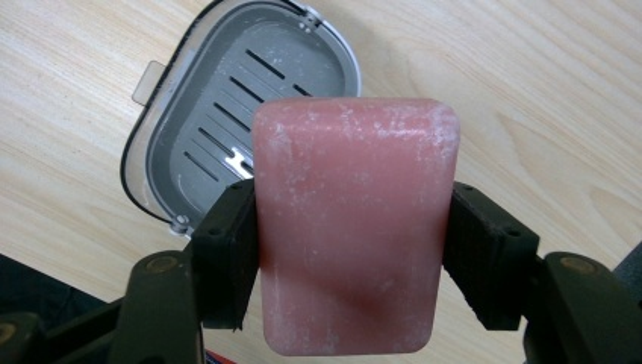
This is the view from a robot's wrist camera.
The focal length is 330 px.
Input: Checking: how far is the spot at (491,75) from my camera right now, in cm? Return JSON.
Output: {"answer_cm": 20.1}
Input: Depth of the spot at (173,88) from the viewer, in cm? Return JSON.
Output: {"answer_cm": 16.6}
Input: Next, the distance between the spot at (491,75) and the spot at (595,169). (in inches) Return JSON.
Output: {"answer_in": 3.9}
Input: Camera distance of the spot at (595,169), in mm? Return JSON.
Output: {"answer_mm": 218}
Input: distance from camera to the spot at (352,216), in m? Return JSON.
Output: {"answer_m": 0.084}
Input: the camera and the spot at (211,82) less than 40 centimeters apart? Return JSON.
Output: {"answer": true}
